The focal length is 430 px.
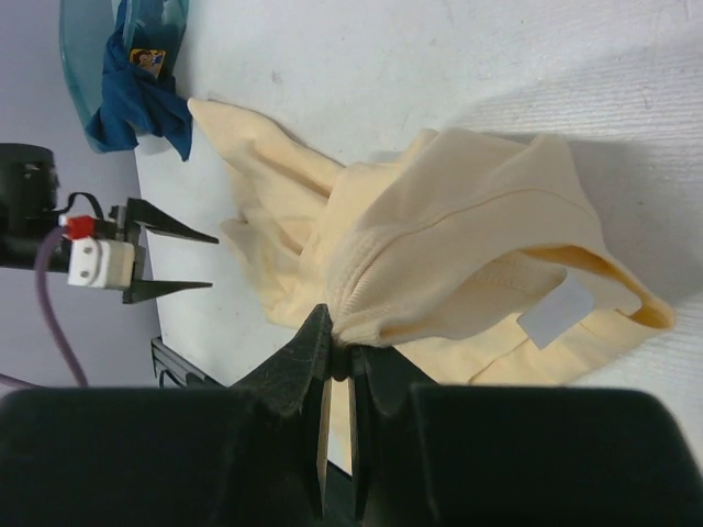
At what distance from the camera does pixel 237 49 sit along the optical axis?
50.0 centimetres

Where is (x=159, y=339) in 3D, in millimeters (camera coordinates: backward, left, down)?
(-927, 408, 168)

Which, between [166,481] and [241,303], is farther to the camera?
[241,303]

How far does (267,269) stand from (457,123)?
29.2cm

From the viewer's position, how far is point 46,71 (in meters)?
0.75

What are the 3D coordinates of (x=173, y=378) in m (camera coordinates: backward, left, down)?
(-0.871, 0.357, 0.235)

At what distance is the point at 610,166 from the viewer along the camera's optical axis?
0.25 m

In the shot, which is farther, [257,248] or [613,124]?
[257,248]

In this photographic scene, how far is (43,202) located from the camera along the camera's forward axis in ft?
1.31

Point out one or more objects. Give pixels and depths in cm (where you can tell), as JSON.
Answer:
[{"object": "blue shirt", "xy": [137, 99], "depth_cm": 56.2}, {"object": "cloth", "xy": [461, 242]}]

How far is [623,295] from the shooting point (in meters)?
0.23

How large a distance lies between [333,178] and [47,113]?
654mm

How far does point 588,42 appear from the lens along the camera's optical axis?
243mm

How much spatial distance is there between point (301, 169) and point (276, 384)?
1.238 feet

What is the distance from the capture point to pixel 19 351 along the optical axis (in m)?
0.78

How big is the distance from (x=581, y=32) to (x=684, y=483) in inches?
11.11

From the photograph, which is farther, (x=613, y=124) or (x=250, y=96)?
(x=250, y=96)

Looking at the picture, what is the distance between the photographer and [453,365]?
33.8 cm
